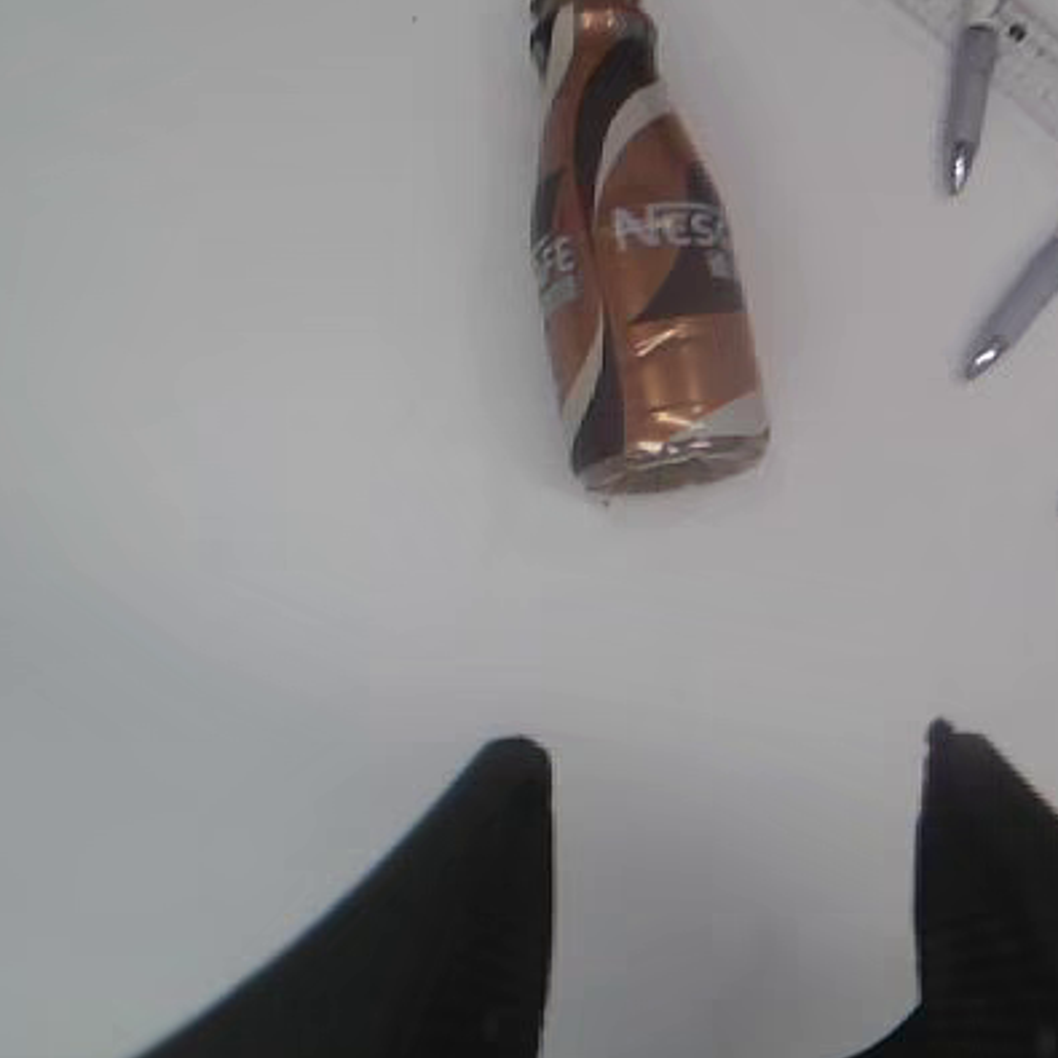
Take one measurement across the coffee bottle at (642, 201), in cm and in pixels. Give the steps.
Real span: about 5.1 cm
Endpoints: (533, 223), (714, 188)
Span in pixels = sqrt((714 - 533)^2 + (223 - 188)^2) = 184 px
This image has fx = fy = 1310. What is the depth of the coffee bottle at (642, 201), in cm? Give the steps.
Distance from the camera = focal length * real span / span in pixels = 1310 * 5.1 / 184 = 36.3 cm
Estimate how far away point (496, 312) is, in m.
0.399
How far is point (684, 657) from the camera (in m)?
0.391
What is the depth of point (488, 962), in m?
0.092
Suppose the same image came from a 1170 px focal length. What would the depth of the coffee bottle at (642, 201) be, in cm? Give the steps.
Distance from the camera = focal length * real span / span in pixels = 1170 * 5.1 / 184 = 32.4 cm
